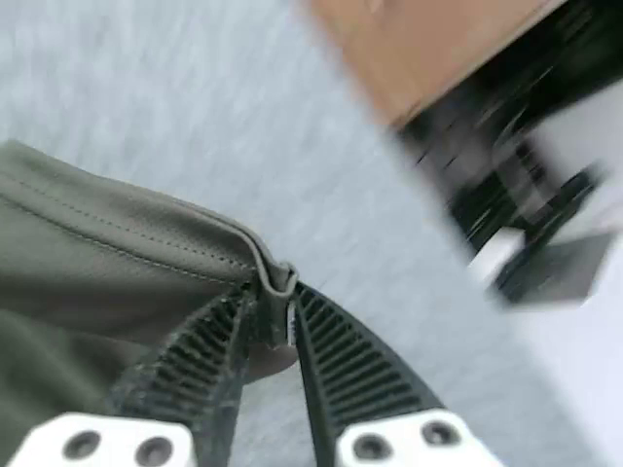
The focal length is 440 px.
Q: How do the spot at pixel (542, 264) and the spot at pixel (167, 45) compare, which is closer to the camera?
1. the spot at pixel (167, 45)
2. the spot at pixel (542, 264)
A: 1. the spot at pixel (167, 45)
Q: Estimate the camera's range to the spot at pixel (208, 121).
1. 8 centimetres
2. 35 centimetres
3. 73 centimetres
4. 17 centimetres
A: 2. 35 centimetres
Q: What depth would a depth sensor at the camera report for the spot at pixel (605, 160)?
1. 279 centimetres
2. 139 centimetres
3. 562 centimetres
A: 2. 139 centimetres
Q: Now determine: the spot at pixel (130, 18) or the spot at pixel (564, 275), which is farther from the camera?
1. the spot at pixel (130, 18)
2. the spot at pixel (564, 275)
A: 2. the spot at pixel (564, 275)
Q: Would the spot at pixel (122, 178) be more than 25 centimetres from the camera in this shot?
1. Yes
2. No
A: 1. Yes
